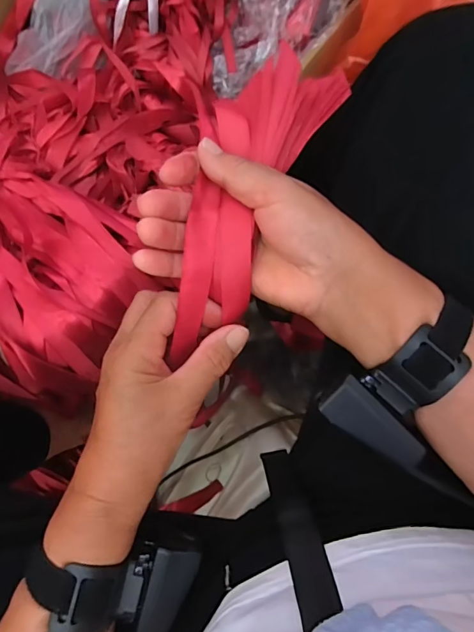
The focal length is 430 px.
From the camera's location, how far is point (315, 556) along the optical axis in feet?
0.894

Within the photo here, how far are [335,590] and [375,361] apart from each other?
0.137 metres

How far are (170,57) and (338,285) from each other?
374 mm

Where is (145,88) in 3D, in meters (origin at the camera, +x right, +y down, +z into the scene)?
(-0.110, -0.274, 0.517)

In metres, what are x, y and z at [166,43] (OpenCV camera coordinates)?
(-0.080, -0.311, 0.488)

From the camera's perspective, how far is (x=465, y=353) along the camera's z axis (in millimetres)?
247

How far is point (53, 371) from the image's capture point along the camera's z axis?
0.421 meters

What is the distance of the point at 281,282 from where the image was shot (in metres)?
0.271

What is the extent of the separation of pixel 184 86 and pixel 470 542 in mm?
503

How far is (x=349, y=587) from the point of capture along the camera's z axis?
25.1 centimetres

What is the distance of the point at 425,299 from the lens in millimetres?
250

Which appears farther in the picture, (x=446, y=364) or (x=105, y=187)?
(x=105, y=187)

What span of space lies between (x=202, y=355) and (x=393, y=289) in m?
0.123

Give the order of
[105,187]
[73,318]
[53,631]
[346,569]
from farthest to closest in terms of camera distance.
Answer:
[105,187], [73,318], [346,569], [53,631]

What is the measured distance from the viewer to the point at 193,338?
0.958 feet

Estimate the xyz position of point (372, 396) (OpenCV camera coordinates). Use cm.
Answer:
(8.2, 4.9, 26.1)

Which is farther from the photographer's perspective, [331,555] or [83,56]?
[83,56]

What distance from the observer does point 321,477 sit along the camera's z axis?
360 mm

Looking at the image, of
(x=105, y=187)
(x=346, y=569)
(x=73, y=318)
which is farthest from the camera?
(x=105, y=187)

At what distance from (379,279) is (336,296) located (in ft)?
0.086

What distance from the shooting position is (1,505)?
47.8 centimetres

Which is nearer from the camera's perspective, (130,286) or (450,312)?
(450,312)

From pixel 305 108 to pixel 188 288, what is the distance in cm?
13.7
